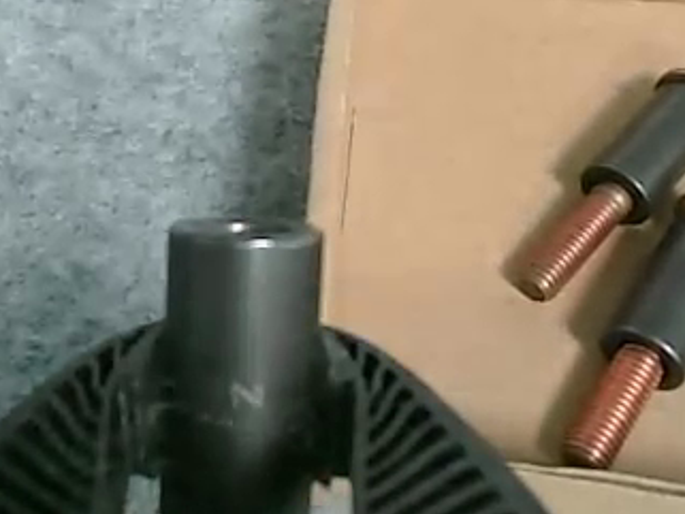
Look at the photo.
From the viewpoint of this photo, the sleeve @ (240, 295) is 11.2 centimetres away.
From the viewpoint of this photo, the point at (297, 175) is 23.5 centimetres away.
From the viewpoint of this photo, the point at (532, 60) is 25.5 centimetres away.
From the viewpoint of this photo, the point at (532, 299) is 21.8 centimetres away.
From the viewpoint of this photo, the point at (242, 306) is 11.2 centimetres away.
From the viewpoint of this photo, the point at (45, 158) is 23.4 centimetres away.
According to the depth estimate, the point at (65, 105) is 24.3 centimetres from the camera.
